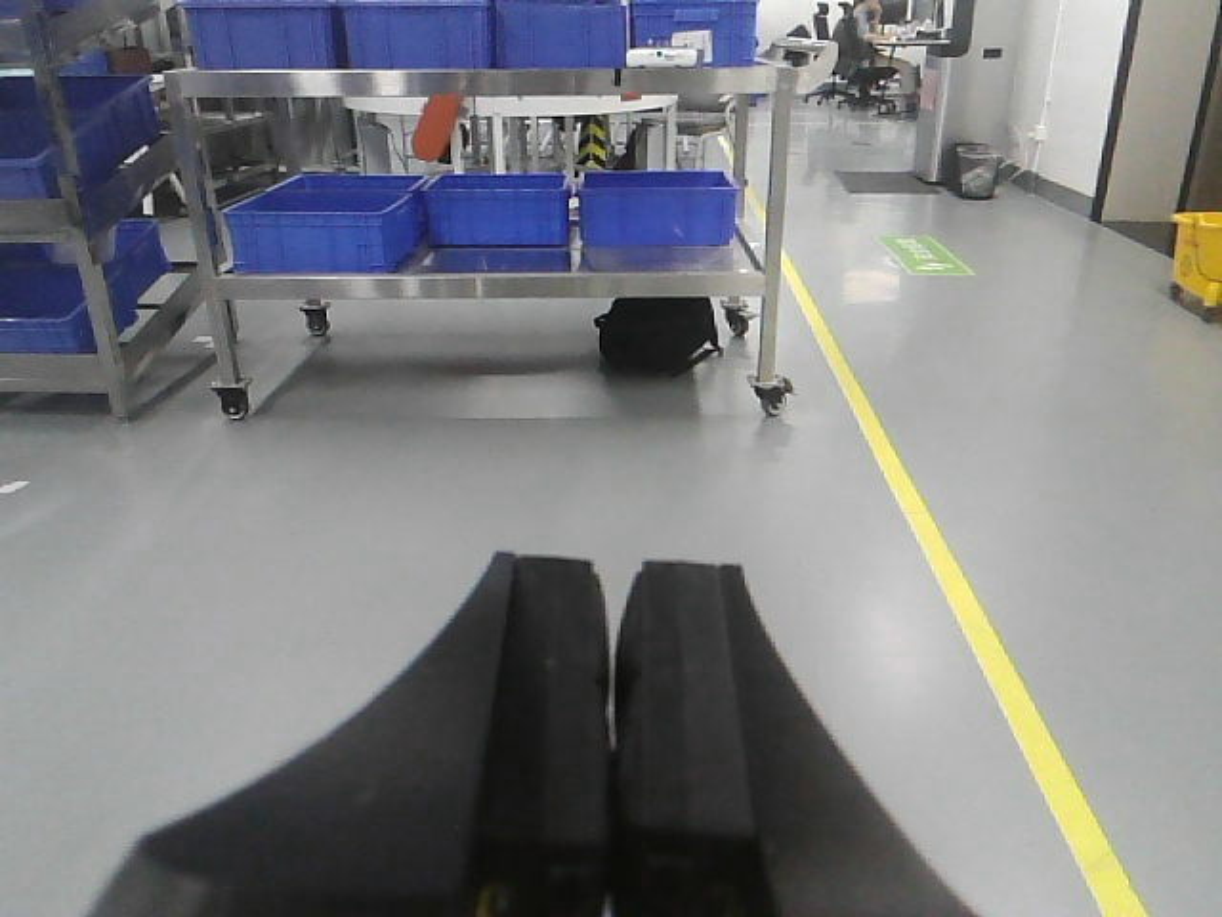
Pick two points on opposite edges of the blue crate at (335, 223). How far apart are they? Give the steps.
Actual span ~ 50.9 cm
Endpoints: (230, 223), (422, 223)
Span in pixels = 422 - 230 = 192 px
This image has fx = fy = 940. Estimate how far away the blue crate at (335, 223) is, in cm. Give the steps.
Depth = focal length * actual span / span in pixels = 940 * 50.9 / 192 = 249.2 cm
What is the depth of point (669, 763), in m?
0.08
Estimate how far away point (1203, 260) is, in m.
3.23
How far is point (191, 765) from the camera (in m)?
1.36
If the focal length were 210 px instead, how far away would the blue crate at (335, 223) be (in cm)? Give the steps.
Depth = focal length * actual span / span in pixels = 210 * 50.9 / 192 = 55.7 cm
